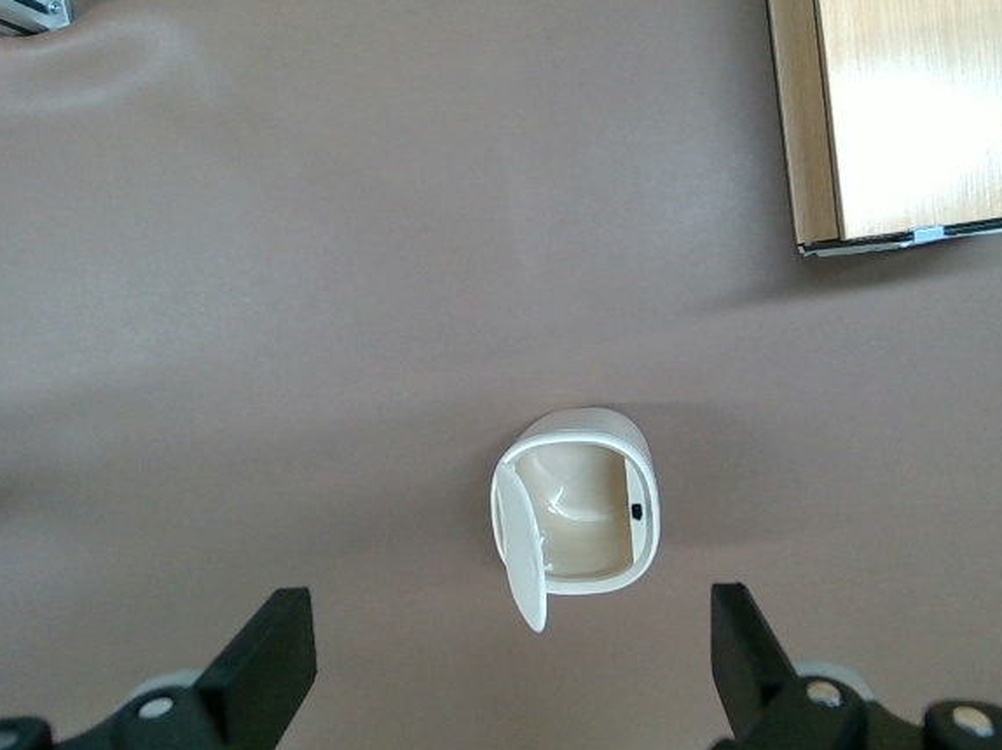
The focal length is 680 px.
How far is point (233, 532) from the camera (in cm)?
72.6
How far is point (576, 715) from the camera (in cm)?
69.9
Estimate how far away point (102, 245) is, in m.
0.708
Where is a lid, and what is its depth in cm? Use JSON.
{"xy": [515, 511], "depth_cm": 53.7}
